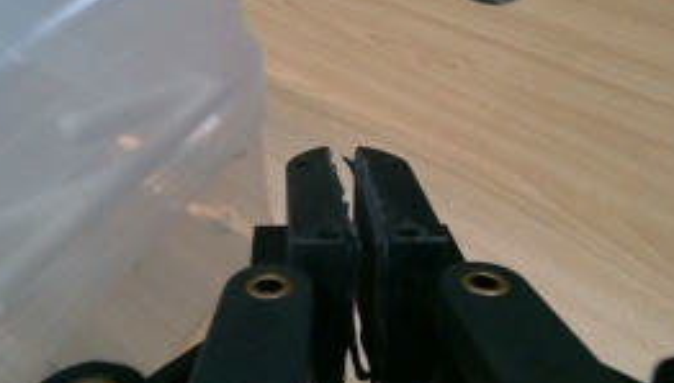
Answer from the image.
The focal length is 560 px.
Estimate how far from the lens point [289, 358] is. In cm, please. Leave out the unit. 5.8
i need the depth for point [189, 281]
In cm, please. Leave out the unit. 24.5
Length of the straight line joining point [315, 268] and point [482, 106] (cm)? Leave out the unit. 29.7
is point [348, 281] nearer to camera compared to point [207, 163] Yep
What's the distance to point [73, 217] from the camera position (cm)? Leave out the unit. 16.6
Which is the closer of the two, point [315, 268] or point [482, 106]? point [315, 268]
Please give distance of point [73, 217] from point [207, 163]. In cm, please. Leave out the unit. 5.3
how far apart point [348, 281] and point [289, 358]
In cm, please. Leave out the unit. 2.3
